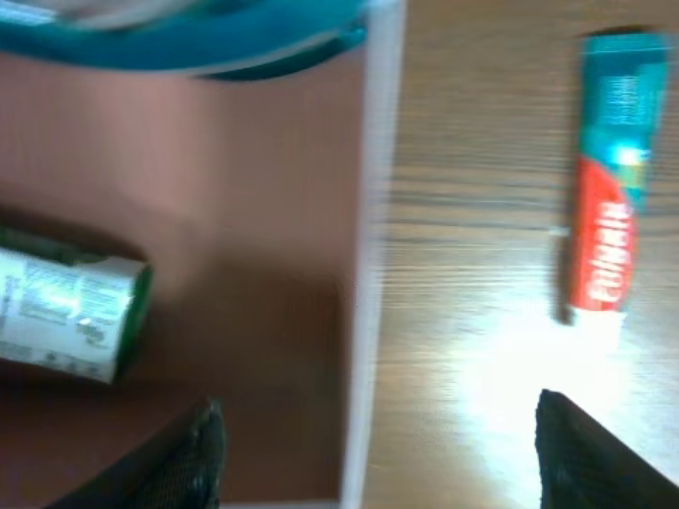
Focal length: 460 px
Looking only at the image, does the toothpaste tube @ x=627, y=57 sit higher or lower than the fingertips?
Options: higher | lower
higher
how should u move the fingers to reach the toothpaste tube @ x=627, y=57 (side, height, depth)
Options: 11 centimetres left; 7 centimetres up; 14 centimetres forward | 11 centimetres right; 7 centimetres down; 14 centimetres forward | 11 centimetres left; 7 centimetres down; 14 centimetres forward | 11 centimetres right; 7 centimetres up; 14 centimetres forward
11 centimetres right; 7 centimetres up; 14 centimetres forward
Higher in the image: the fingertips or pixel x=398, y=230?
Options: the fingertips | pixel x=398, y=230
pixel x=398, y=230
